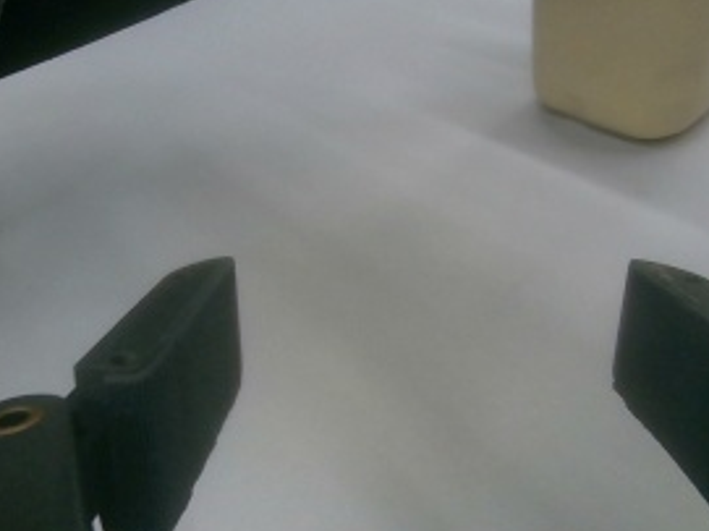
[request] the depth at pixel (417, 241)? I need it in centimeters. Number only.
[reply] 24.9
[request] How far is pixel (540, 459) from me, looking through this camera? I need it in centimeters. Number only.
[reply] 17.4
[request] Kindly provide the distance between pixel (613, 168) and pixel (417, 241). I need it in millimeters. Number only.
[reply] 99
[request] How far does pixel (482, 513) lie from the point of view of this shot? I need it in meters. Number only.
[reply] 0.166
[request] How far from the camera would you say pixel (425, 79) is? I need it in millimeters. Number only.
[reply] 344
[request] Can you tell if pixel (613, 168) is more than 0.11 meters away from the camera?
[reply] Yes
